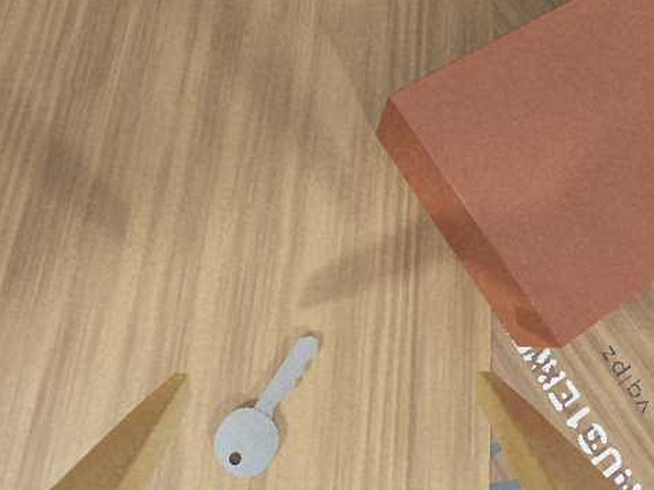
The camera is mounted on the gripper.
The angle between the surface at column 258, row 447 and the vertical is 90°.
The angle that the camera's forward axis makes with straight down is 12°.
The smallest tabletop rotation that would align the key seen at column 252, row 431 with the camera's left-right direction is 56°.
